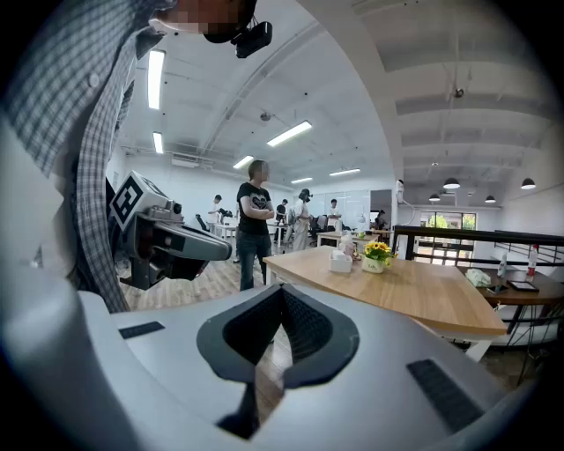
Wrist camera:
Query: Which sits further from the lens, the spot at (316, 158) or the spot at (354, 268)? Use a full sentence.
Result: Between the spot at (316, 158) and the spot at (354, 268), the one that lies farther from the camera is the spot at (316, 158).
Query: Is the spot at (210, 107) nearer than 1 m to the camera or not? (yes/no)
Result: No.
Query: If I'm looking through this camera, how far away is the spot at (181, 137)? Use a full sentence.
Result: From the viewpoint of this photo, the spot at (181, 137) is 3.21 m away.
